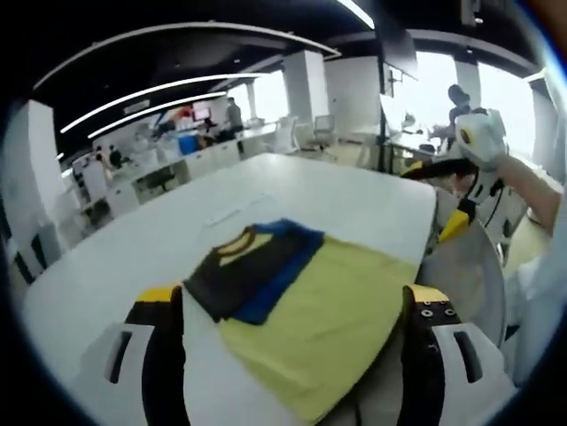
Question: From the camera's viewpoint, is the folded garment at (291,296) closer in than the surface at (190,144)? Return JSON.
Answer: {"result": true}

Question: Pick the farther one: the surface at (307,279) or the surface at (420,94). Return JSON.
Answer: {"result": "surface at (420,94)"}

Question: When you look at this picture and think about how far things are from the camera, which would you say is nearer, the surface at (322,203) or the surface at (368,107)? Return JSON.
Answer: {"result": "surface at (322,203)"}

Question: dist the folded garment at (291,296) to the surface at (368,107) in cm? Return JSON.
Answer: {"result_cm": 519.5}

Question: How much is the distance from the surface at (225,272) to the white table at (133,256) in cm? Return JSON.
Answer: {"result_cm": 38.9}

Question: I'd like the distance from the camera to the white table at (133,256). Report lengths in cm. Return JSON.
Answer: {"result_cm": 45.4}

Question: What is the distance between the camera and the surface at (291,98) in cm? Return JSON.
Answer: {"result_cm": 429.7}

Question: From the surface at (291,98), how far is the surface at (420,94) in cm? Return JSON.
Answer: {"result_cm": 315.7}

